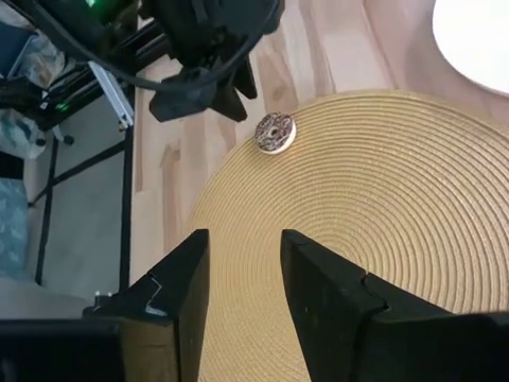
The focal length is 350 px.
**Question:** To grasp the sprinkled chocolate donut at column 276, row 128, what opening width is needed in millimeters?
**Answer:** 45 mm

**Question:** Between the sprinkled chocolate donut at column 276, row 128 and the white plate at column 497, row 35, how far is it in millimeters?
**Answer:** 210 mm

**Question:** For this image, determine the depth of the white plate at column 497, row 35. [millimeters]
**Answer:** 300 mm

